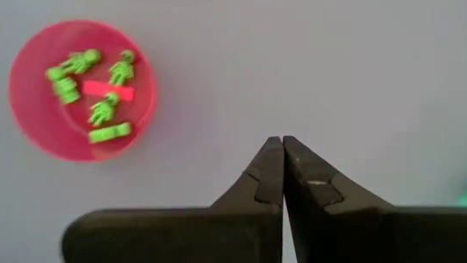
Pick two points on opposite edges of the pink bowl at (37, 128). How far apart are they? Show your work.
Physical size ≈ 11.7 cm
Edge pixels: (38, 33), (125, 148)
Apparent size = sqrt((125 - 38)^2 + (148 - 33)^2) = 144 px
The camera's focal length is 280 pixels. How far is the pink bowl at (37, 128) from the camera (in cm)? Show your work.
Distance = focal length * physical size / apparent size = 280 * 11.7 / 144 = 22.8 cm
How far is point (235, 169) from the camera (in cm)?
28.4
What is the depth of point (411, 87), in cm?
29.1
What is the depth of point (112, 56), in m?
0.27
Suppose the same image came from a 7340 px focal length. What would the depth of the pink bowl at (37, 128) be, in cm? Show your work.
Distance = focal length * physical size / apparent size = 7340 * 11.7 / 144 = 596.4 cm
